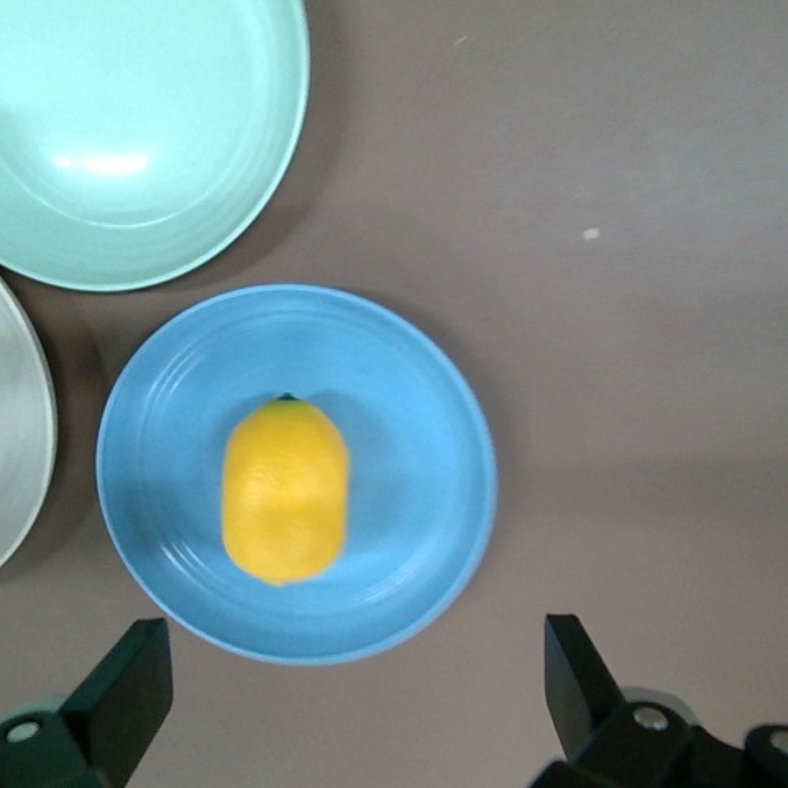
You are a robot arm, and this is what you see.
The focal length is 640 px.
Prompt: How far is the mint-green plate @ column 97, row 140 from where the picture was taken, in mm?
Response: ~295mm

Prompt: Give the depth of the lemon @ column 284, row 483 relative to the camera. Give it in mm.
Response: ~267mm

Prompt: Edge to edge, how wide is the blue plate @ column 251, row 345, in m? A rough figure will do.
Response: ~0.19m

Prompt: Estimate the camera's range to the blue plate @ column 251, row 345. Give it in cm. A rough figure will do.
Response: ~30cm

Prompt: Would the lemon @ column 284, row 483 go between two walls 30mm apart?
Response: no

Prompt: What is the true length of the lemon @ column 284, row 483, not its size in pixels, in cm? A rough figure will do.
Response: ~8cm

